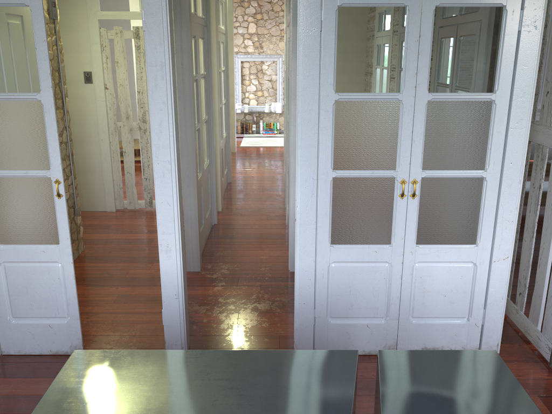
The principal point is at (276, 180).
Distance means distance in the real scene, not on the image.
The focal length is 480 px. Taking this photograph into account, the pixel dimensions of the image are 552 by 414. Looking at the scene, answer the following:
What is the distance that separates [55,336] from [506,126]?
2938mm

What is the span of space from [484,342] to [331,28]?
2104 millimetres

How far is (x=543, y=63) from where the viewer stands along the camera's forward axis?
2.97 meters

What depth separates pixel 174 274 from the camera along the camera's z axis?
2.83 meters

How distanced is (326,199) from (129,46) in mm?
7092

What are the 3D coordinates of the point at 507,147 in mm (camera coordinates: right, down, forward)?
(1278, -182, 2635)

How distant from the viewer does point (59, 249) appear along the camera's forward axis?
2.80 meters

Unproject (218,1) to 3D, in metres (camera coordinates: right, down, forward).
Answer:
(-0.71, -2.18, 5.84)

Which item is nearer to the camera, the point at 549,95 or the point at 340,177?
the point at 340,177

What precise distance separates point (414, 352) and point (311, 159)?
45.2 inches

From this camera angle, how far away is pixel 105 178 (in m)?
5.60

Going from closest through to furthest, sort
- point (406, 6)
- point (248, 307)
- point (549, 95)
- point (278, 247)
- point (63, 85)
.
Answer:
1. point (406, 6)
2. point (549, 95)
3. point (248, 307)
4. point (63, 85)
5. point (278, 247)

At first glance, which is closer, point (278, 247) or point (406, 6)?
point (406, 6)

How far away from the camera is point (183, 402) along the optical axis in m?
1.65

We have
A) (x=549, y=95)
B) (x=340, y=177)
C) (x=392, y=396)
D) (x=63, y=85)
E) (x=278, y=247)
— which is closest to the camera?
(x=392, y=396)

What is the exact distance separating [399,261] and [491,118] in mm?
960

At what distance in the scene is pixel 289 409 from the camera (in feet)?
5.30

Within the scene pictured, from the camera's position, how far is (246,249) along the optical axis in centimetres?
459

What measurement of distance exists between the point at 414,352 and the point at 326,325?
3.48ft

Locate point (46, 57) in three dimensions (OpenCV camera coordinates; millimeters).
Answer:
(-1216, -647, 2524)

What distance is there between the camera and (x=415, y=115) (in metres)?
2.60

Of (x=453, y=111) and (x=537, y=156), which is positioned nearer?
(x=453, y=111)

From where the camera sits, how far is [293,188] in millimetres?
3942
